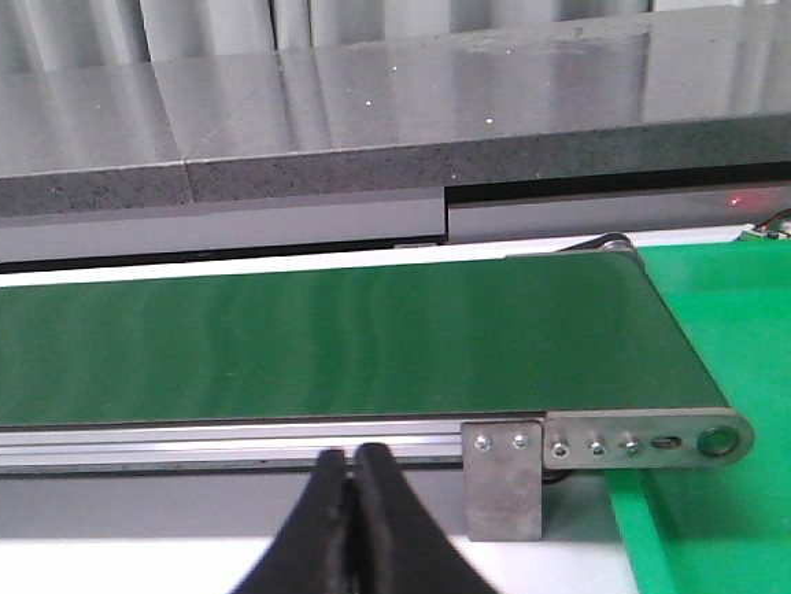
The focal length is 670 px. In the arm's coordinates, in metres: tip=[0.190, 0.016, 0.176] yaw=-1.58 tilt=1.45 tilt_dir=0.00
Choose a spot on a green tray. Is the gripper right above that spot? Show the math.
Green tray: pixel (706, 534)
Going straight down, the gripper lands: below the picture
Gap right in the picture ≈ 0.142 m
Gap up in the picture ≈ 0.135 m
Picture right, in the arm's axes = (cos(yaw), sin(yaw)) = (cos(-1.58), sin(-1.58)) = (-0.009, -1.000)
Picture up, in the arm's axes = (-sin(yaw), cos(yaw)) = (1.000, -0.009)
Move = gap right × picture right + gap up × picture up = 0.142 × (-0.009, -1.000) + 0.135 × (1.000, -0.009) = (0.134, -0.143) m
Goal = tip + move = (0.190, 0.016) + (0.134, -0.143) = (0.324, -0.127) m
Length of the move = √(0.134² + (-0.143)²) = 0.196 m
Lined up (within 0.02 m)? 0.196 ≥ 0.02, so no
